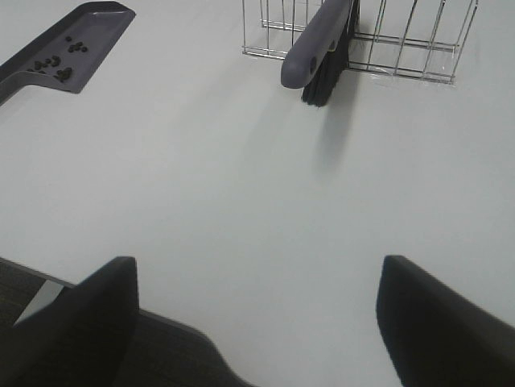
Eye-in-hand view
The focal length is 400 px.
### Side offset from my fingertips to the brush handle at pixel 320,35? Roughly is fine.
Right by 6 centimeters

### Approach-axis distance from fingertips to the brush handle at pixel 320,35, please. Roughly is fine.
30 centimeters

